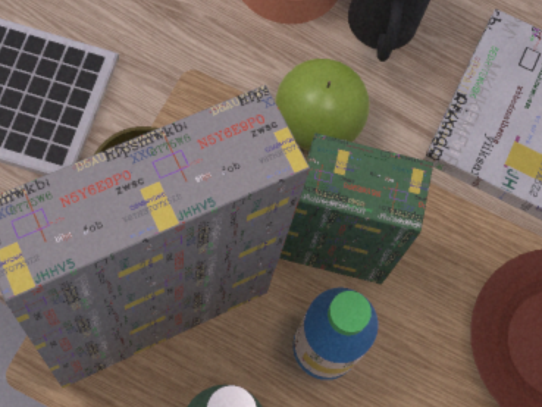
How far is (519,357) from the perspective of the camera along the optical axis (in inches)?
34.87

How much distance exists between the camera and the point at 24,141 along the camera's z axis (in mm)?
896

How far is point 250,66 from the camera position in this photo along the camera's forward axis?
3.138 ft

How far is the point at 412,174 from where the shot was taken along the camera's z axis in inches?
30.11

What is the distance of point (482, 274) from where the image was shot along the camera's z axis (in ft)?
2.99

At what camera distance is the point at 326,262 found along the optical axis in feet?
2.87

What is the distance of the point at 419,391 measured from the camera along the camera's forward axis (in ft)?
2.87

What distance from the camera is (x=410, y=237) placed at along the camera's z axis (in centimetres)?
76.7
